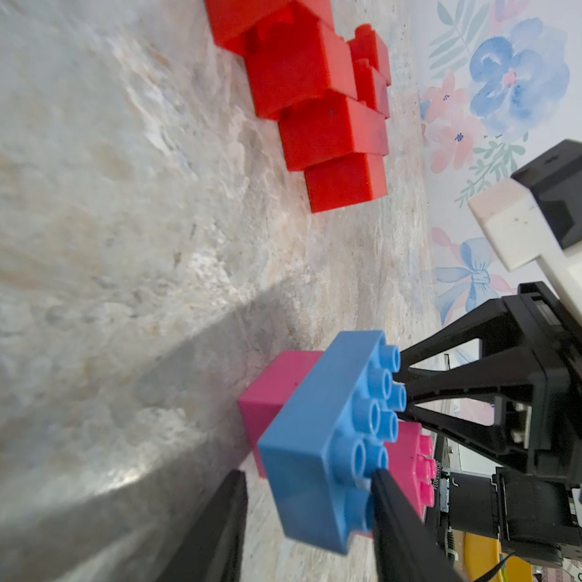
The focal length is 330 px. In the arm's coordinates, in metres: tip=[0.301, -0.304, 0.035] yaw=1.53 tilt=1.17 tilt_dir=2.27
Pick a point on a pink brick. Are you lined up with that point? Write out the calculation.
Pink brick: at (278, 388)
Going straight down, the gripper lands at: (245, 468)
Offset right in the image ≈ 0.003 m
Offset up in the image ≈ 0.024 m
Image right, in the arm's axes = (cos(yaw), sin(yaw)) = (cos(1.53), sin(1.53)) = (0.041, 0.999)
Image up, in the arm's axes = (-sin(yaw), cos(yaw)) = (-0.999, 0.041)
Move = offset right * image right + offset up * image up = 0.003 * (0.041, 0.999) + 0.024 * (-0.999, 0.041) = (-0.024, 0.004) m
Target = tip + move = (0.301, -0.304) + (-0.024, 0.004) = (0.277, -0.300) m
Distance to move = sqrt((-0.024)^2 + 0.004^2) = 0.024 m
Lined up (within 0.02 m)? 0.024 >= 0.02, so no
